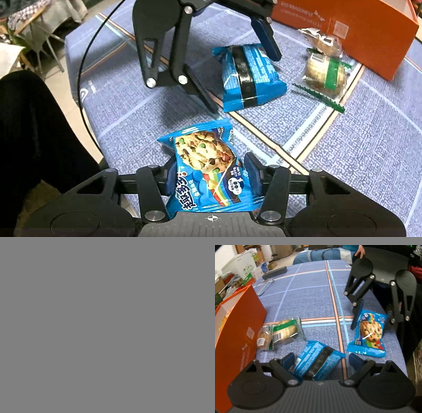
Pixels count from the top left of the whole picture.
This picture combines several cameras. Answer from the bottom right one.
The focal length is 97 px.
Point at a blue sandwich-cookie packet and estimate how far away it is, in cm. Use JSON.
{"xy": [317, 361], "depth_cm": 13.3}
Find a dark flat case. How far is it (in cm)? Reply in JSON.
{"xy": [274, 272], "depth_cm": 42.3}
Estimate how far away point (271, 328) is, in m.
0.169
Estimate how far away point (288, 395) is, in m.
0.044
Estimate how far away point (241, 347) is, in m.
0.125
